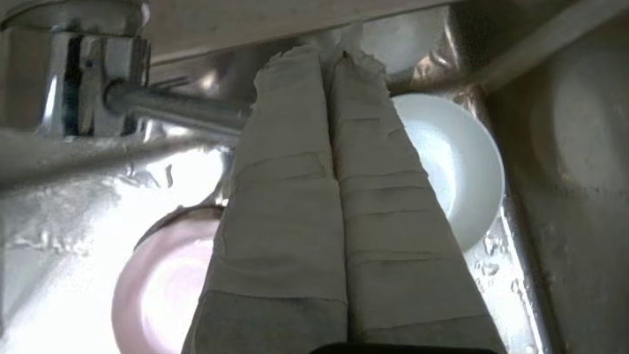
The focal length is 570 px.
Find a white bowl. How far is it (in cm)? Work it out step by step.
Location: (450, 136)
Edges: (431, 95), (491, 224)
Size in pixels = √((491 - 431)² + (224 - 95)²) = 142 px
True size ≈ 10.2 cm
Distance from the camera = focal length × true size / size in pixels = 570 × 10.2 / 142 = 40.9 cm
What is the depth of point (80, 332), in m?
0.41
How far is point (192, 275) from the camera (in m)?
0.42
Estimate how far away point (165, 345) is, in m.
0.40
